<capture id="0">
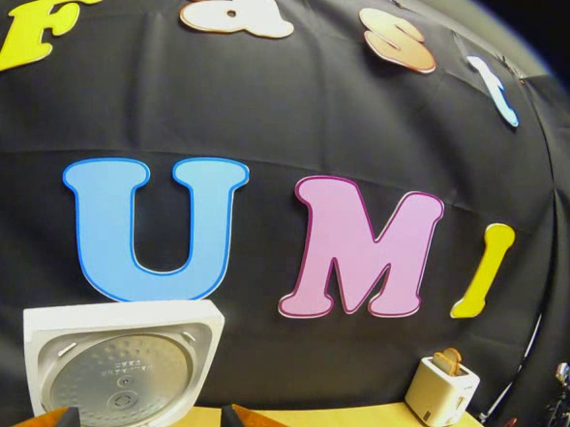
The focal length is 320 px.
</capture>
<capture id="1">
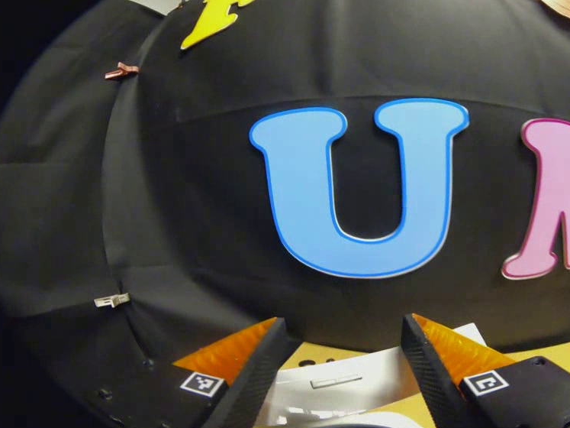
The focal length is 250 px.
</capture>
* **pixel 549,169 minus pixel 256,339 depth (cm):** 6.5
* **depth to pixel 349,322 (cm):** 45.9
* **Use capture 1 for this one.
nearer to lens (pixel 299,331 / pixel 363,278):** pixel 363,278
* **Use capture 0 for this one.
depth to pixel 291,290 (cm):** 59.1
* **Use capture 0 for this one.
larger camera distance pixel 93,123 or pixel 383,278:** pixel 383,278
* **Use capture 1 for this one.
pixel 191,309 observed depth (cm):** 61.4
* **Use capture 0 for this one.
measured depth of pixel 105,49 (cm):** 50.2
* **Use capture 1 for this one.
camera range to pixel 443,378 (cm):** 6.1
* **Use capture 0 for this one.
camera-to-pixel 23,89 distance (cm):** 44.9
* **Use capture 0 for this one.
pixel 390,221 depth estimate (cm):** 63.9
